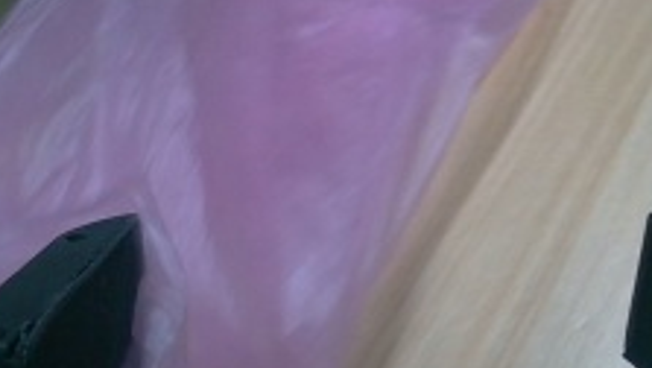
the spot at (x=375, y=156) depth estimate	6 in
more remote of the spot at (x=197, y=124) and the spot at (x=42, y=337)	the spot at (x=197, y=124)
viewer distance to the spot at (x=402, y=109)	6 in
